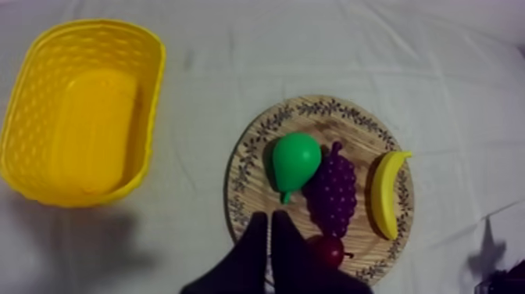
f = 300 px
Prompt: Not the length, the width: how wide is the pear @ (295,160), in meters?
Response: About 0.079 m, judging by the image.

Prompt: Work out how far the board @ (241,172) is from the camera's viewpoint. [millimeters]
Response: Maybe 424 mm.

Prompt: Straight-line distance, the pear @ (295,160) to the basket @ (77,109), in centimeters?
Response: My estimate is 32.8 cm.

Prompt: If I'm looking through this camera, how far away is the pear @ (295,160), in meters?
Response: Maybe 0.396 m.

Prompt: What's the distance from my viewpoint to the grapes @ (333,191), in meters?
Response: I'd estimate 0.410 m.

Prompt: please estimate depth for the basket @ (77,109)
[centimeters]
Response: Roughly 38.8 cm.

